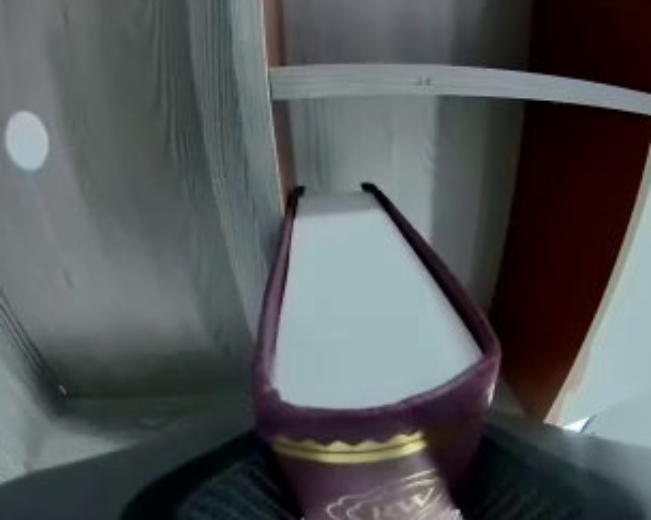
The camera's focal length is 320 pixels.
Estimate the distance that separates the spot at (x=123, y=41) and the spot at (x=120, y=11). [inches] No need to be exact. About 1 in.
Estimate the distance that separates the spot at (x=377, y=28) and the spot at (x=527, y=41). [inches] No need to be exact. About 5 in.
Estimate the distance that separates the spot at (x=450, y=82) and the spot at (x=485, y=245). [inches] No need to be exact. About 8 in.
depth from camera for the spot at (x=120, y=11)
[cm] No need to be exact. About 18 cm.
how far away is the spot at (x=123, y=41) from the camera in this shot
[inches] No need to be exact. About 8 in.
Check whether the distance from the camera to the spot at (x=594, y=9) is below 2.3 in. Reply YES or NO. NO.
